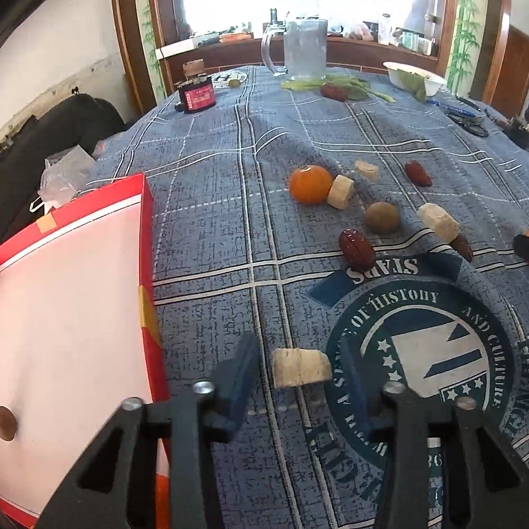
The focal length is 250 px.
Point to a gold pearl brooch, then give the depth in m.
There isn't a gold pearl brooch in this view.
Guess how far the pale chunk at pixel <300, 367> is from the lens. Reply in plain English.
Relative to the camera, the pale chunk at pixel <300, 367> sits at a depth of 0.102 m.
